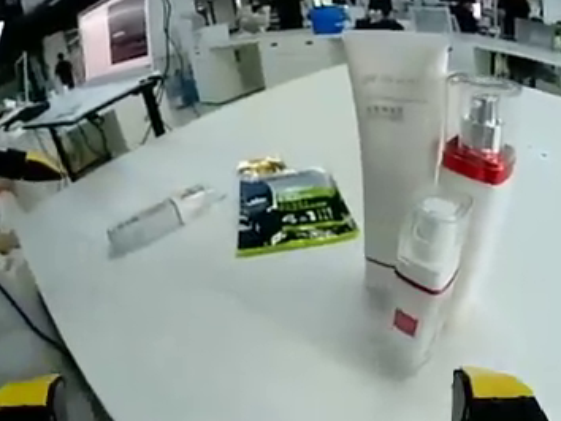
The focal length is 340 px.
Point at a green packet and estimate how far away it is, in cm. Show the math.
Location: (289, 208)
Endpoints: (240, 210), (342, 195)
Size in pixels = sqrt((342 - 240)^2 + (210 - 195)^2) = 103 px
Actual size: about 11.7 cm
Depth = focal length * actual size / size in pixels = 340 * 11.7 / 103 = 38.6 cm
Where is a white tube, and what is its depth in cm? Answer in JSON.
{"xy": [395, 65], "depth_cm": 15.5}
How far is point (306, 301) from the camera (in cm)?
26.0
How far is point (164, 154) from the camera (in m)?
0.606
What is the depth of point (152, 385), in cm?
21.9
